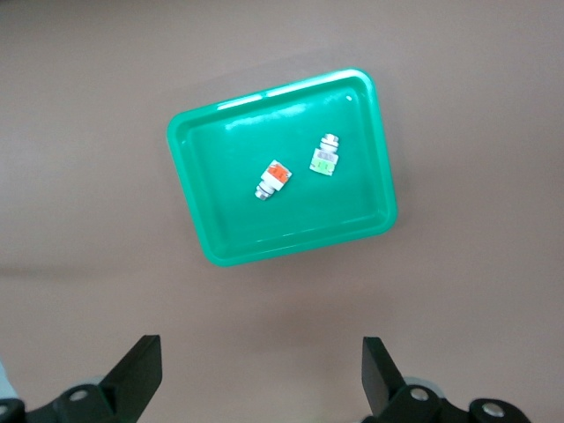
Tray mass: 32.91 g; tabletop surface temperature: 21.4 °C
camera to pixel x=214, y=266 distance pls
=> Somewhere near 24.4 inches.
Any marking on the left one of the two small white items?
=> Yes, it has an orange patch on its wider part.
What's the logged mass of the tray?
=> The tray's logged mass is 32.91 g.
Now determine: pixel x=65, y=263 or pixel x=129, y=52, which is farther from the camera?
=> Looks like pixel x=65, y=263.
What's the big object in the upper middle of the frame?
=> It's a green rectangular tray with rounded corners.
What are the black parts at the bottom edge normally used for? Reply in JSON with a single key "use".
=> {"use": "gripping and picking up objects"}
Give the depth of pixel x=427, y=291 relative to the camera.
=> Depth: 23.9 inches.
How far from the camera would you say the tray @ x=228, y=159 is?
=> 22.6 inches, roughly.
